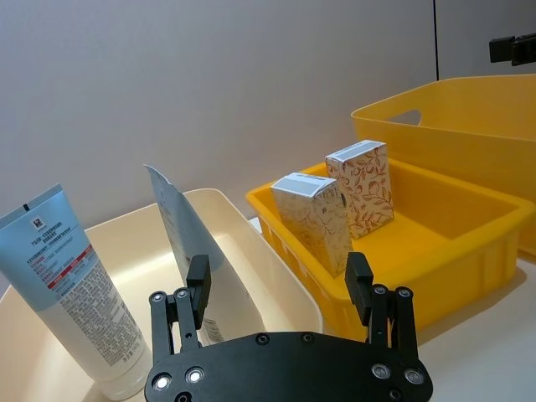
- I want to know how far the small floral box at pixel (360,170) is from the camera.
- 362 millimetres
